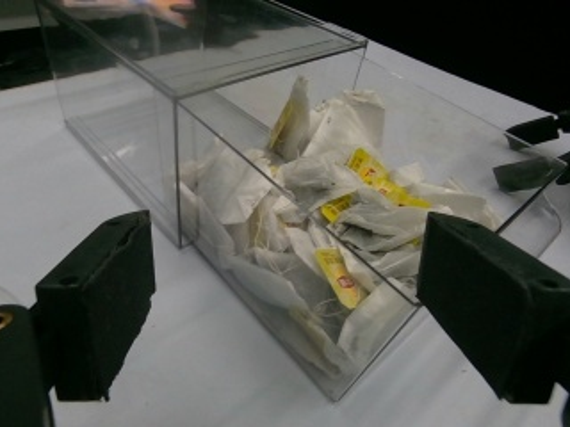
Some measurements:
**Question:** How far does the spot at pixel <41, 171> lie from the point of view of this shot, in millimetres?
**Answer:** 284

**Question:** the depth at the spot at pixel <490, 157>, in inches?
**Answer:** 9.3

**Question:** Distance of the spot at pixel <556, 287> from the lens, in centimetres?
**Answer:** 7.0

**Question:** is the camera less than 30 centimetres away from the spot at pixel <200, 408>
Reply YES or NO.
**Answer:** YES

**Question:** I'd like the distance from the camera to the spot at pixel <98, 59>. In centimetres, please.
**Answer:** 22.3

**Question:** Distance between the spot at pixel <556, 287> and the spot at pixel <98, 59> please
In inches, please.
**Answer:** 9.6

